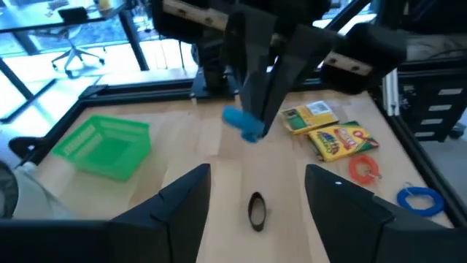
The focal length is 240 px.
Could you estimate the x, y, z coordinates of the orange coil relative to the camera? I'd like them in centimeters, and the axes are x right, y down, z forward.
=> (20.6, 7.2, 37.1)
